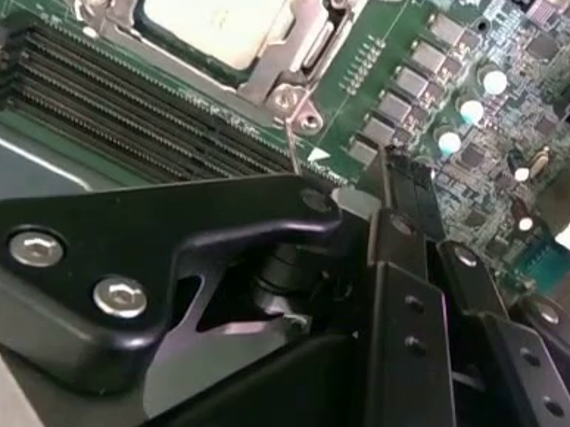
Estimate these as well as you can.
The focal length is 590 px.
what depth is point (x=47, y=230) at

8.1 cm

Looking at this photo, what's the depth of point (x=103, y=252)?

8.2 cm

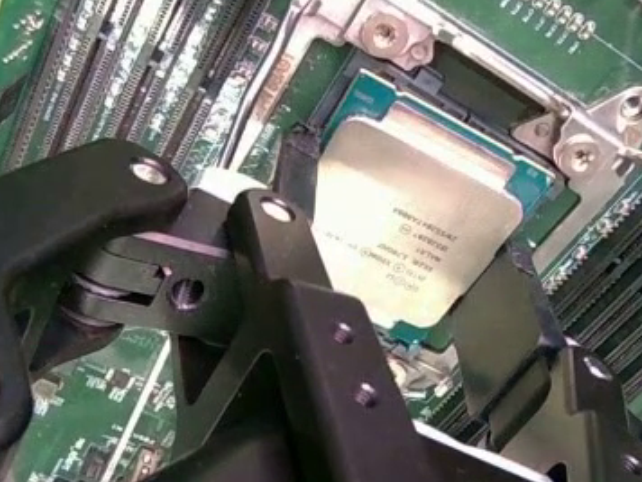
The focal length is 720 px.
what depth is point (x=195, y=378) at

11.0 cm

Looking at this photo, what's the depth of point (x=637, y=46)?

13.4 cm

